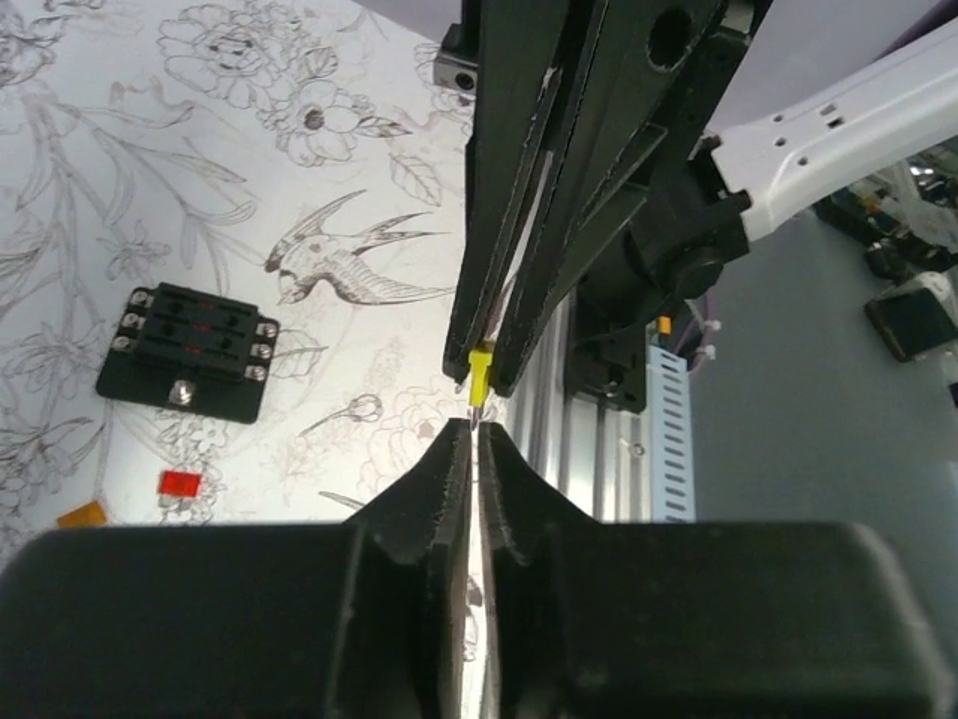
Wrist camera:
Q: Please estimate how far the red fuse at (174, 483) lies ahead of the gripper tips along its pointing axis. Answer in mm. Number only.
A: 67
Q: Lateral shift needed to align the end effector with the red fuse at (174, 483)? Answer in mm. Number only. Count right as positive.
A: -157
